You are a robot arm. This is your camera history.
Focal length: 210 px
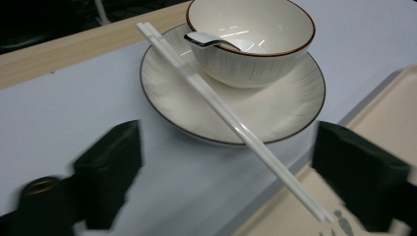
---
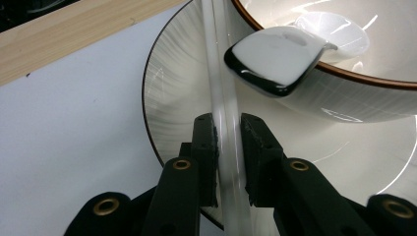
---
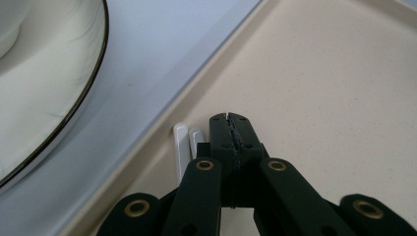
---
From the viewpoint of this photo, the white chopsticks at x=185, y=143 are 4.5 in away.
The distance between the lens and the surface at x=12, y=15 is 3.6 in.
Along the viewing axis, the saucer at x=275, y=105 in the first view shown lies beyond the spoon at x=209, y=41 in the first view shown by 3.0 in.
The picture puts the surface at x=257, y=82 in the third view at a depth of 5.3 in.
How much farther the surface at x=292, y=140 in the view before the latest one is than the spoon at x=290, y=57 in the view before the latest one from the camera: 3.0 in.
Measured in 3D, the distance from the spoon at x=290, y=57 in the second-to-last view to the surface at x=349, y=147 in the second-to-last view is 3.9 in.
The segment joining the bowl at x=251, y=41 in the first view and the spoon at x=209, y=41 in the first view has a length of 4.3 in.
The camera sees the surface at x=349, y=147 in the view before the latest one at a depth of 4.8 in.
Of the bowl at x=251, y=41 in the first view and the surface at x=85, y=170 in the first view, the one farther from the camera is the bowl at x=251, y=41 in the first view.
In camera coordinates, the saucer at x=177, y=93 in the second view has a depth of 5.3 in.
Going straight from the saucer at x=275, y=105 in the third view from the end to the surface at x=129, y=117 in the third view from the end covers 5.7 in.
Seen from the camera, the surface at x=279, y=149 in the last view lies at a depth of 4.7 in.
